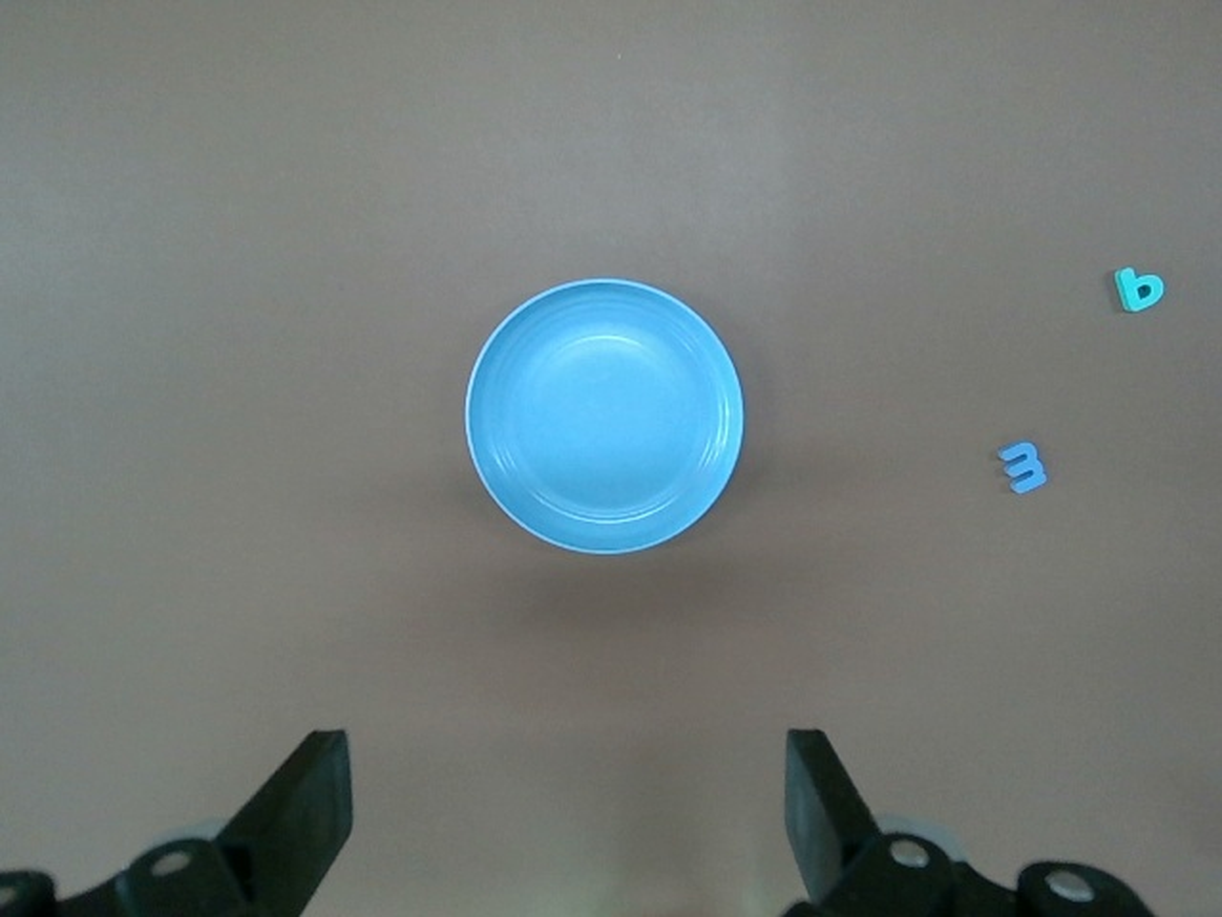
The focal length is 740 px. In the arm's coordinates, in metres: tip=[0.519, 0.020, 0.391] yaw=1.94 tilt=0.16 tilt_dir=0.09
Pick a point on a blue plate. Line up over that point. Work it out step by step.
Blue plate: pixel (604, 396)
Going straight down, the gripper lands at: (626, 422)
Gap right in the image ≈ -0.016 m
Gap up in the image ≈ 0.019 m
Image right, in the arm's axes = (cos(yaw), sin(yaw)) = (cos(1.94), sin(1.94)) = (-0.361, 0.933)
Image up, in the arm's axes = (-sin(yaw), cos(yaw)) = (-0.933, -0.361)
Move = gap right × image right + gap up × image up = -0.016 × (-0.361, 0.933) + 0.019 × (-0.933, -0.361) = (-0.012, -0.022) m
Target = tip + move = (0.519, 0.020) + (-0.012, -0.022) = (0.507, -0.002) m
Length of the move = √((-0.012)² + (-0.022)²) = 0.025 m
Lined up already (within 0.02 m)? 0.025 ≥ 0.02, so no
